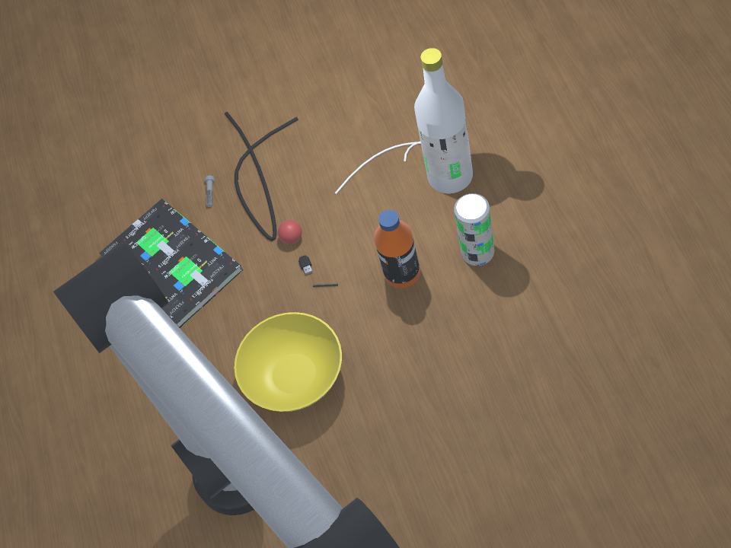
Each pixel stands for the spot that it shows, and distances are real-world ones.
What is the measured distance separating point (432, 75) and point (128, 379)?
67.3 centimetres

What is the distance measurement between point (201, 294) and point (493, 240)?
0.476 metres

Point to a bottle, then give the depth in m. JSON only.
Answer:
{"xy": [442, 129], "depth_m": 1.815}

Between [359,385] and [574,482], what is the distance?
0.354 m

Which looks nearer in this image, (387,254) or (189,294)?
(387,254)

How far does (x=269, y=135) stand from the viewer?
2080 mm

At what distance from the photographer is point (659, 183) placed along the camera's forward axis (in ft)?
6.275

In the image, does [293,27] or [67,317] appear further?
[293,27]

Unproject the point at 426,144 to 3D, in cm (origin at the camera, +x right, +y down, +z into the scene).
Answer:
(9.6, -20.3, 186.5)

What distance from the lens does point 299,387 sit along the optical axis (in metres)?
1.823

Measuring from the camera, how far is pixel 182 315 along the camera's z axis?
6.257 ft

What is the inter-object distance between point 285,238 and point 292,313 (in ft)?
0.505

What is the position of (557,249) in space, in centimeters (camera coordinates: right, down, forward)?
(30.3, -3.9, 188.1)

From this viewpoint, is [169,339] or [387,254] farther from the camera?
[387,254]

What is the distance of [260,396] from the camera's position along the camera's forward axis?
180.9 cm

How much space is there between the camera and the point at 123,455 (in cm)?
181.6

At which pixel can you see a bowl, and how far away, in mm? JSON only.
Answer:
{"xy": [288, 361], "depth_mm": 1849}

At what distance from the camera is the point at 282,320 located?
6.061 ft

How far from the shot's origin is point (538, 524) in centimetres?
166.3
